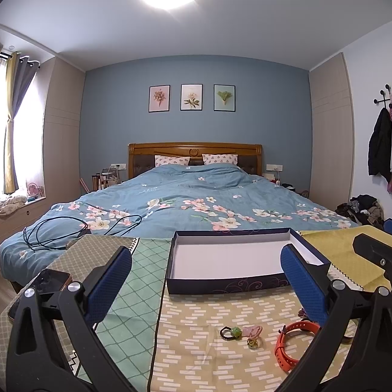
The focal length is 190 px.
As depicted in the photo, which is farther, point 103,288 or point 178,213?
point 178,213

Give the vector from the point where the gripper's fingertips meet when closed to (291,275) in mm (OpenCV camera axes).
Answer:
(47, 12, -43)

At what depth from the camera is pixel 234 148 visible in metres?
2.35

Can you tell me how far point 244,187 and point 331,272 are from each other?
136.2 centimetres

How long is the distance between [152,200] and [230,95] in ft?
6.60

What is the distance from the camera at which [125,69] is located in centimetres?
221.6

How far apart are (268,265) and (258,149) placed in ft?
7.48

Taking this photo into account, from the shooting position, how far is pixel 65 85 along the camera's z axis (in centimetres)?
180.3

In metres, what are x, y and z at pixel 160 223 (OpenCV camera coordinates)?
(-0.135, 0.103, 0.681)

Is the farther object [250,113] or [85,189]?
[85,189]

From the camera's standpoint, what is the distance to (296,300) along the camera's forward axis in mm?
228

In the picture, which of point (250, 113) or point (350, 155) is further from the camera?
point (250, 113)

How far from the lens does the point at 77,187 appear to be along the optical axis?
2503mm

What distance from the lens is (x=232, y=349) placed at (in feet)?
0.52

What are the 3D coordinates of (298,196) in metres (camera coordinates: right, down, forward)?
(0.784, 0.005, 1.280)

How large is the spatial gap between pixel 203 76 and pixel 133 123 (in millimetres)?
1195

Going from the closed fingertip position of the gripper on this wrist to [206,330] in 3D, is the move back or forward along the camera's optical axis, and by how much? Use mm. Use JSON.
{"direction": "forward", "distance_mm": 62}

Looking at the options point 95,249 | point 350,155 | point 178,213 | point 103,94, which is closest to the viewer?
point 95,249

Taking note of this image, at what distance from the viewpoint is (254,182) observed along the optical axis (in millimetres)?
1919

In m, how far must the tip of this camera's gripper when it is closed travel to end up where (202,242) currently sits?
0.31

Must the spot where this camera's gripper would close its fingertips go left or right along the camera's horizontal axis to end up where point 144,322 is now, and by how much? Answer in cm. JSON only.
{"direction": "left", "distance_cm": 7.7}

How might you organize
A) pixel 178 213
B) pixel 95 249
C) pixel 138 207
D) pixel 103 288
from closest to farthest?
pixel 103 288
pixel 95 249
pixel 178 213
pixel 138 207

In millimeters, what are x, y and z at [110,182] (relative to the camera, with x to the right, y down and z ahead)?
(-1200, -180, 2400)

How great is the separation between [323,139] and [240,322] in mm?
2709

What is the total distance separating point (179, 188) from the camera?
126.2 cm

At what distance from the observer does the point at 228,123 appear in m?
2.36

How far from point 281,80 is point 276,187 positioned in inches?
72.74
